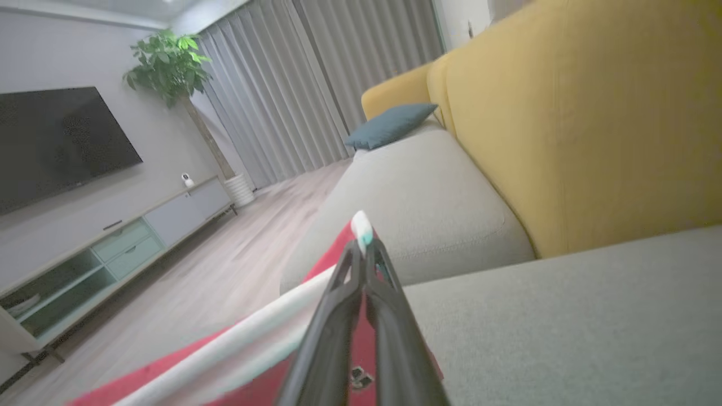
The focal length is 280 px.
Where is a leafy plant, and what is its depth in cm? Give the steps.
Pixel: (168, 67)
Edges: (129, 86), (199, 52)
Apparent size = √((199 − 129)² + (86 − 52)²) = 78 px
Actual size ≈ 79.7 cm
Distance = focal length × actual size ÷ apparent size = 280 × 79.7 ÷ 78 = 286.1 cm
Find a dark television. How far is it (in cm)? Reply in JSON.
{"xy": [57, 141], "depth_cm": 194.4}
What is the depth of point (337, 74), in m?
3.378
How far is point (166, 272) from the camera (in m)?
2.239
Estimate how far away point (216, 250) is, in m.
2.247
